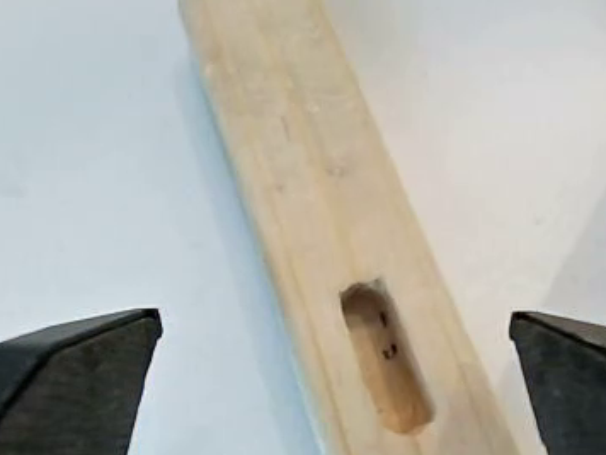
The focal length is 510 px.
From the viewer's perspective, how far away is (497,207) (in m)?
0.143

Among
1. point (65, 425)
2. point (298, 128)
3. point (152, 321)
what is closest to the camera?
point (65, 425)

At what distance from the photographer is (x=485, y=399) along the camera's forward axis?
0.103 metres

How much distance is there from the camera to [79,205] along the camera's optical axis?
0.148 meters

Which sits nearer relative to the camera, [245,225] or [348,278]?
[348,278]

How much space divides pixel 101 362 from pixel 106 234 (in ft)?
0.235

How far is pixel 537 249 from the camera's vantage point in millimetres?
137

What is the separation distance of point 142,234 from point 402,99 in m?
0.086

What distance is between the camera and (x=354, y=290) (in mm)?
116

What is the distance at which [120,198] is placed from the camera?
149 millimetres

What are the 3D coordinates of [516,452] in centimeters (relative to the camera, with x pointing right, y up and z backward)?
(4.3, -4.5, -9.8)

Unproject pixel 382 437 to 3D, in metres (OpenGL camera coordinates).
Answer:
(0.016, -0.042, -0.099)

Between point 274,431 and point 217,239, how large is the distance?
54 mm

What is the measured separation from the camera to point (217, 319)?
0.132 meters

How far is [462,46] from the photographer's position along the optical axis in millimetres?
167

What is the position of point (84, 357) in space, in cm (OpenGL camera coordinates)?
(-3.1, -1.9, -7.4)

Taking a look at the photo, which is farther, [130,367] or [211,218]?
[211,218]

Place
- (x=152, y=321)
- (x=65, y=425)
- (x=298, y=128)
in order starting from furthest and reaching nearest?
(x=298, y=128), (x=152, y=321), (x=65, y=425)

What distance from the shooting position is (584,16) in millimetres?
171

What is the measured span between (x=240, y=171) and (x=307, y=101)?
0.026 metres

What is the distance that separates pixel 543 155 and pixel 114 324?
0.125m

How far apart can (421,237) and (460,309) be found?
0.025 m
